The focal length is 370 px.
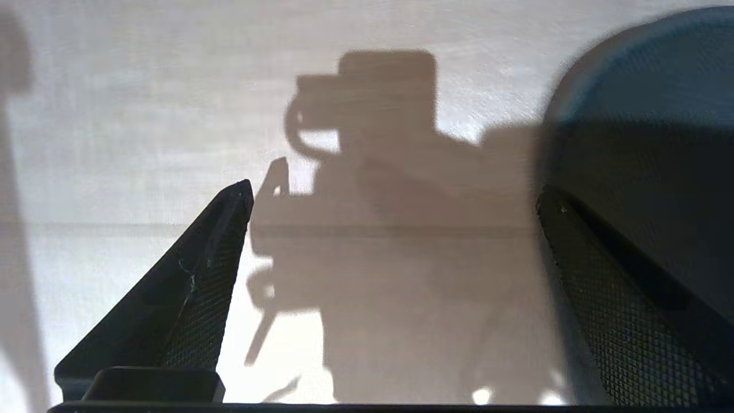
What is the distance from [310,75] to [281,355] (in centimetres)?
13.4

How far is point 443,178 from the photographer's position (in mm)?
165

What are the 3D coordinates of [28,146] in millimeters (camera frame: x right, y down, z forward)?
(-168, -29, 181)

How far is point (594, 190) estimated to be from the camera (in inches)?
6.23

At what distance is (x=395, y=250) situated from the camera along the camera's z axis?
170 mm

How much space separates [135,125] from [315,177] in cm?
9.1

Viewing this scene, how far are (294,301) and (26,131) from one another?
0.157 m

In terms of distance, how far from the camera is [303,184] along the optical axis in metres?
0.170

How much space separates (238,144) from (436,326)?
0.410ft

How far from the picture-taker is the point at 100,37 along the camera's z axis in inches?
6.78

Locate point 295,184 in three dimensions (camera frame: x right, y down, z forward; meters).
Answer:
(-0.034, -0.010, 0.171)

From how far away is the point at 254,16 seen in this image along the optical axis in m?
0.165

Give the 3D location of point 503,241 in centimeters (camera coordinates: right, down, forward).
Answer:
(6.0, 1.6, 16.5)

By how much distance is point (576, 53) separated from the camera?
154 millimetres

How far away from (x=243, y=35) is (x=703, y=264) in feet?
0.740

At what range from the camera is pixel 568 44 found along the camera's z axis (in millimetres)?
154

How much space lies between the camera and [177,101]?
0.172 meters

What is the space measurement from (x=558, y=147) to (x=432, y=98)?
0.058 meters
